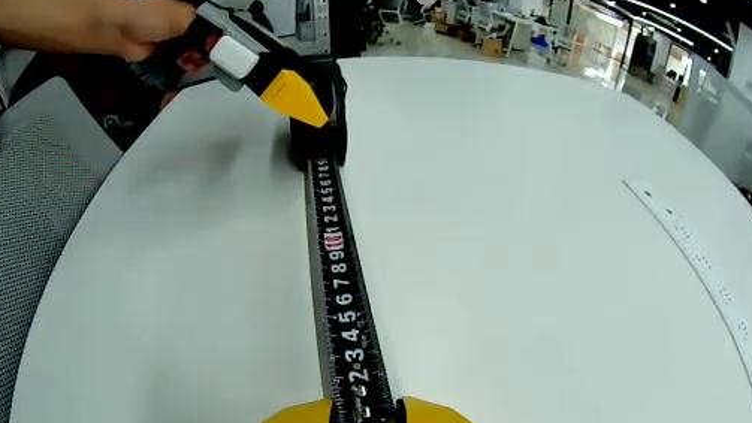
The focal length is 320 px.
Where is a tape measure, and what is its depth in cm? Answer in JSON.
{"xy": [350, 349], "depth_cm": 12.9}
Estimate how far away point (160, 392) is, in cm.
12.5
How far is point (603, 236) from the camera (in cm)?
20.4
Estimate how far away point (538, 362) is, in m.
0.140
